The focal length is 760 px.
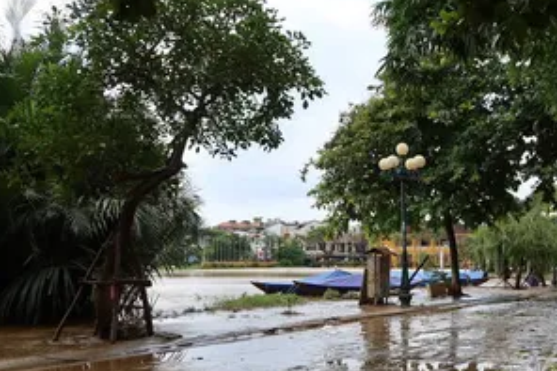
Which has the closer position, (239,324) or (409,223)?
(239,324)

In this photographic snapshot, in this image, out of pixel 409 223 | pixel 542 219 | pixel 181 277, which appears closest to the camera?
pixel 409 223

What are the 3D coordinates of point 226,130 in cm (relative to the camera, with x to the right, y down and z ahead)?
(-86, -91, 1319)

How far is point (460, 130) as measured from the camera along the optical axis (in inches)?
811

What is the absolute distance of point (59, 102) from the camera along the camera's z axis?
38.0 feet

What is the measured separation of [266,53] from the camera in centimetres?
1219

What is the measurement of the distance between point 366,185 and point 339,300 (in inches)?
148

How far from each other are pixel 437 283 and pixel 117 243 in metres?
15.9

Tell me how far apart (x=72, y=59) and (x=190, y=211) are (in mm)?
5713

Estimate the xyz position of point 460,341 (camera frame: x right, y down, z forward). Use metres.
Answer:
(2.99, 2.58, 12.20)

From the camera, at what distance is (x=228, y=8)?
12.1 meters

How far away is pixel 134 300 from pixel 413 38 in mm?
6615

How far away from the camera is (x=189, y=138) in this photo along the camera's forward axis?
12.9 meters

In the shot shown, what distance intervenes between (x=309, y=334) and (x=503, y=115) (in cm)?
808

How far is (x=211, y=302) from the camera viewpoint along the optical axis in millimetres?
24015

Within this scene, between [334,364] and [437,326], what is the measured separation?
6018 mm

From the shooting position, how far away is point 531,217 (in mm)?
37123

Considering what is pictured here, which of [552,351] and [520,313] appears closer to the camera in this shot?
[552,351]

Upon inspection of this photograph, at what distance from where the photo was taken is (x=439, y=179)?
21447mm

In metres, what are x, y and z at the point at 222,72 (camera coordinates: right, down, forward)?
(-0.83, -1.72, 11.98)

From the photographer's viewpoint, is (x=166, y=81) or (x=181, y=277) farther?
(x=181, y=277)

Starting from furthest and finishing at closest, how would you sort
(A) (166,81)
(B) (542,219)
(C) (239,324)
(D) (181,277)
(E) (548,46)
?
1. (D) (181,277)
2. (B) (542,219)
3. (C) (239,324)
4. (A) (166,81)
5. (E) (548,46)

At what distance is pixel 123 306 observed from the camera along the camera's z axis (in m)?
13.2
